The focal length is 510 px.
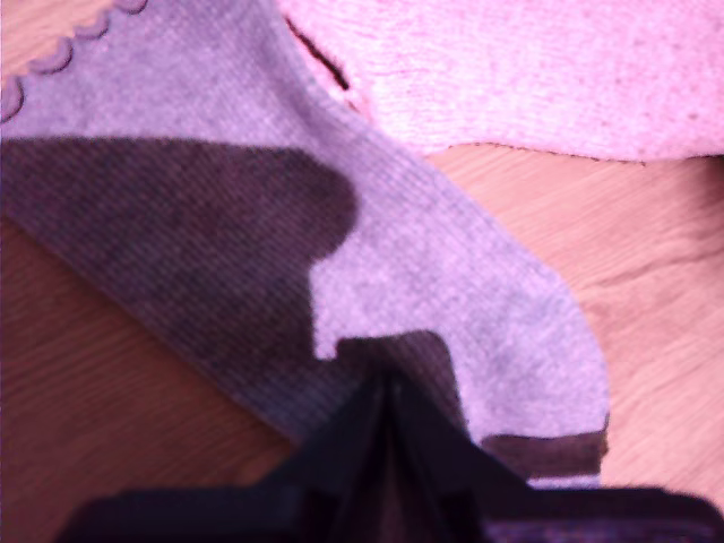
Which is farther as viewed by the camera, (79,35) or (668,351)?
(668,351)

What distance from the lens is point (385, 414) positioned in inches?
4.55

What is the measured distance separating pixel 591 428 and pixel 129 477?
0.116 metres

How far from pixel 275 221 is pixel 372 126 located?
0.038 metres

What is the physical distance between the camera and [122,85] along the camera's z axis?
127 millimetres

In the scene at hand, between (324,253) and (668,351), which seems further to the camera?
(668,351)

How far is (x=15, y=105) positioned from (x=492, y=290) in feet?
0.408

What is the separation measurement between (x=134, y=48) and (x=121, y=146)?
27 millimetres

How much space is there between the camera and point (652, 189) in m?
0.165

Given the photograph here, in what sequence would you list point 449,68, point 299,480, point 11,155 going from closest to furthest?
point 299,480
point 11,155
point 449,68

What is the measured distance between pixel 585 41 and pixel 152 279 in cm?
14.1

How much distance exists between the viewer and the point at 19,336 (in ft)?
0.390

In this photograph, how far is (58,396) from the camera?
4.67 inches

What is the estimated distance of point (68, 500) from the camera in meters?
0.116

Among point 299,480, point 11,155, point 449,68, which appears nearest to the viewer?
point 299,480

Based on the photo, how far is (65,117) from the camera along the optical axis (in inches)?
4.81

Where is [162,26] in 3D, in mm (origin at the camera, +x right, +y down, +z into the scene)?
(-52, -63, 130)

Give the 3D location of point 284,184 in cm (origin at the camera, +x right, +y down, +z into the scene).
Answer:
(-2.2, -2.4, 13.2)

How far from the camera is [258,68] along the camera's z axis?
0.430 feet

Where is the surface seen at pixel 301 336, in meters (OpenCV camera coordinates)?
(-0.017, 0.015, 0.127)

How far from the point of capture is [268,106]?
5.18 inches

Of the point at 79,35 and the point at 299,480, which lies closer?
the point at 299,480

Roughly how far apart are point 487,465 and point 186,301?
0.079 m
